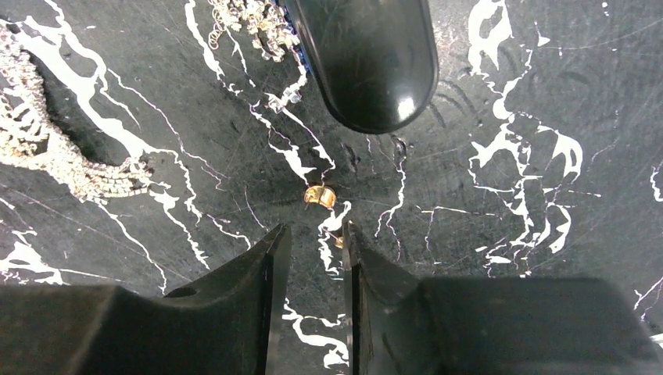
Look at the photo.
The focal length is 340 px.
dist point column 67, row 33 to point column 195, row 155 (inches): 2.4
distance from camera to point column 100, row 133 (inches): 5.5
closer one (point column 519, row 200, point column 589, row 99): point column 589, row 99
viewer distance to point column 137, row 236 (inches): 6.8
point column 195, row 155 distance from viewpoint (inches): 5.8
point column 238, row 183 or point column 67, row 33 in front: point column 67, row 33
